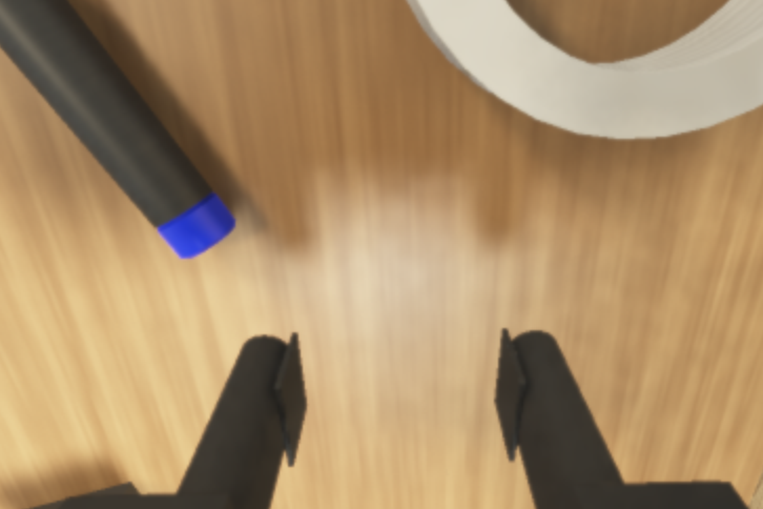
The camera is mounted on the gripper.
In this wrist-cam shot, is the marker at (62, 57) on the left or the right side of the fingers?
Answer: Left
how to center the jaws on the spot at (728, 97)? left or right, up or down, how much
Give it in cm.
Answer: Right: 6.4 cm; up: 5.0 cm
How far ahead of your fingertips is the marker at (62, 57), counting only the way the gripper faces, in cm?
Answer: Approx. 2.4 cm
Would the spot at (728, 97) remain out ahead of the end effector after it moves 0.78 cm forward?
Answer: Yes
